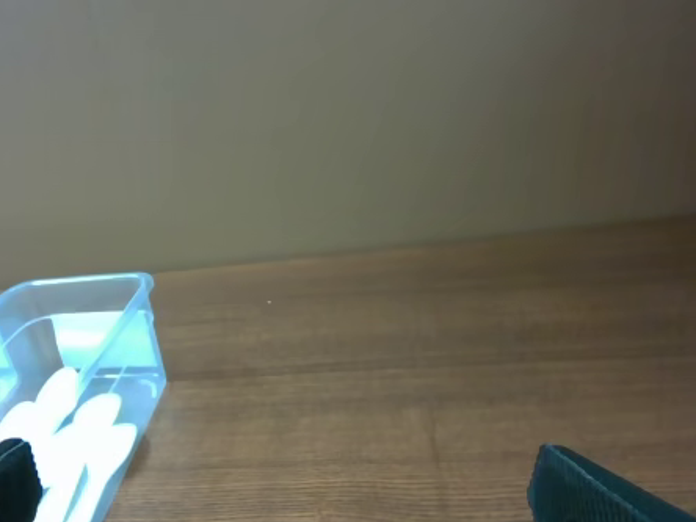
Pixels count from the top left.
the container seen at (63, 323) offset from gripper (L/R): left: 19 cm
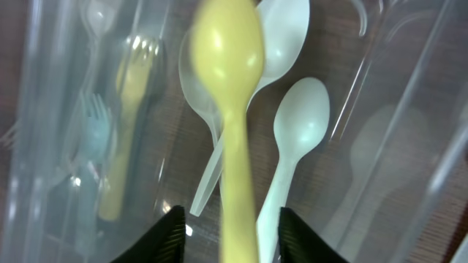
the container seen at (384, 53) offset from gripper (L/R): right: 10 cm
